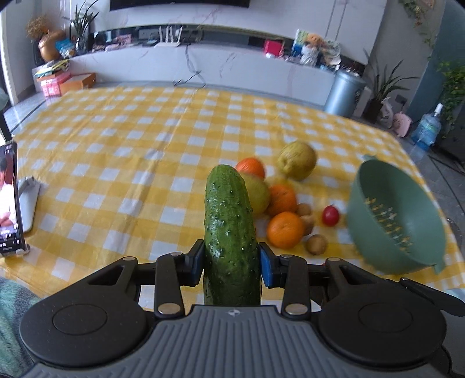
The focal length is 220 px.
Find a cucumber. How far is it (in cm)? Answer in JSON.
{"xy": [231, 265], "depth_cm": 11.5}
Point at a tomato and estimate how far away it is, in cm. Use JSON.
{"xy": [330, 217], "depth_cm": 28.7}
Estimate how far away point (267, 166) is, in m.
0.36
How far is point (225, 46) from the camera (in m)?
1.49
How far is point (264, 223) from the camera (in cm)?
28.3
